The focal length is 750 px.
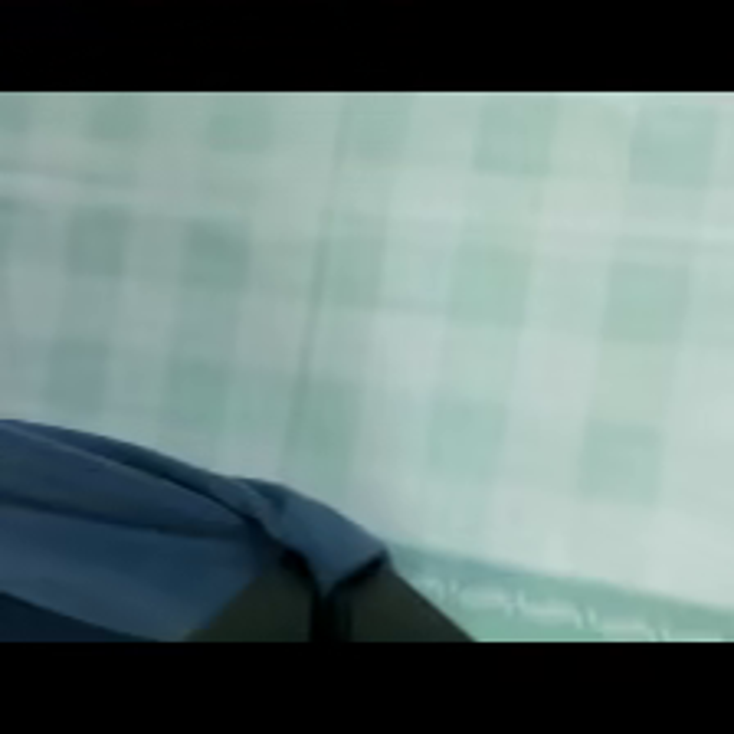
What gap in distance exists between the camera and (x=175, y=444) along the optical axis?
17.63 inches

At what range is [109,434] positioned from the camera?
459 millimetres

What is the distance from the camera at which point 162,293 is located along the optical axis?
0.453 m

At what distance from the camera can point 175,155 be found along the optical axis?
1.489 ft

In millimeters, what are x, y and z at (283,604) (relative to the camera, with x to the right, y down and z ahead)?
(-7, 39, 147)

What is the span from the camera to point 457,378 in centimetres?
41.2

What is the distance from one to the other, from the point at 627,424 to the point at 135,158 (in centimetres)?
32.4

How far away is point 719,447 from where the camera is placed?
1.250 ft

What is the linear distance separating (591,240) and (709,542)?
0.546ft

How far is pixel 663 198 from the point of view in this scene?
39.1 centimetres

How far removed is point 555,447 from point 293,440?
144 mm

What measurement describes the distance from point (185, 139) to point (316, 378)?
16.7 centimetres

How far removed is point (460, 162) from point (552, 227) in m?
0.062

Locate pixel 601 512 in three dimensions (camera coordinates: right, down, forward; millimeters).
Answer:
(147, 55, 392)

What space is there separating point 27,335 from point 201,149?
0.158 metres

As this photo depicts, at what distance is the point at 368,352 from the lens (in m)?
0.424

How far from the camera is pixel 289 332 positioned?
1.426ft

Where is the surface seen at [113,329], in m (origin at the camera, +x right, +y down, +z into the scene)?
(-0.126, -0.048, 0.460)
